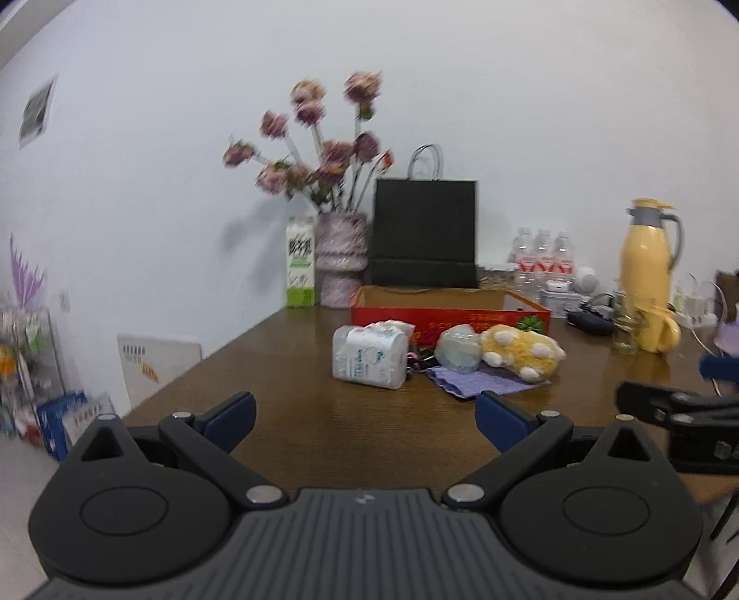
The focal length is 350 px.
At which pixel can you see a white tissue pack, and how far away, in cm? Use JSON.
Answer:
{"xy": [369, 363], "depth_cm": 39.4}

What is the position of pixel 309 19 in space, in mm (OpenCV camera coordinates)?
(-182, -918, 793)

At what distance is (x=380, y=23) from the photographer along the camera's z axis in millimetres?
779

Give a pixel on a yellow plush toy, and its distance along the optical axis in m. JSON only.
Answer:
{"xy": [522, 353], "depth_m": 0.393}

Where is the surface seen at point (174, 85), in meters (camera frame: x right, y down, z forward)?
(-0.672, -0.779, 0.874)

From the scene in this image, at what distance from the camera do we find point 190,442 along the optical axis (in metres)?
0.08

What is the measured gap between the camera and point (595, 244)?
850 mm

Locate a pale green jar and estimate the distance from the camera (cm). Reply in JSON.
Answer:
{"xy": [457, 353], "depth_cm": 42.2}

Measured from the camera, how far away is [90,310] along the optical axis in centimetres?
109.1

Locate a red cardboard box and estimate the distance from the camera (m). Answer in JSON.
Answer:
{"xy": [448, 316], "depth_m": 0.515}

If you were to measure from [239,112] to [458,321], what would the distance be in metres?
0.90

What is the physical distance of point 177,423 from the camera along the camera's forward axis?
8.5 cm

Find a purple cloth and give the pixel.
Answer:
(485,383)

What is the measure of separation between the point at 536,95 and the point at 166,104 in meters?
1.20

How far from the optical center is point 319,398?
0.38 m

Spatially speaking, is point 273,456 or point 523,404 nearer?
point 273,456

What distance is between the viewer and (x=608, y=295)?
2.765ft

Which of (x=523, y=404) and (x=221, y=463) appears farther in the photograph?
(x=523, y=404)

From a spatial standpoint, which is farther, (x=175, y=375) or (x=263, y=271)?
(x=175, y=375)

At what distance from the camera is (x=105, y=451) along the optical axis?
0.228 ft

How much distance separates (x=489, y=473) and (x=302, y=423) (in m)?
0.29

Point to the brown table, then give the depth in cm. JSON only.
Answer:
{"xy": [300, 429], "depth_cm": 31.4}

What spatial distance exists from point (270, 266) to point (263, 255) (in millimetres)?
38
